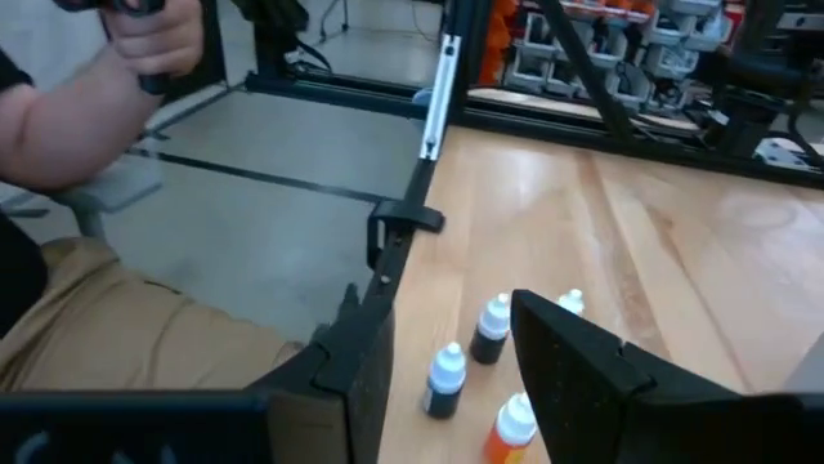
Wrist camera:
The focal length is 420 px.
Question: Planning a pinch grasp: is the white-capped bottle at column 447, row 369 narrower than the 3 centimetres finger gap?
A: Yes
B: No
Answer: A

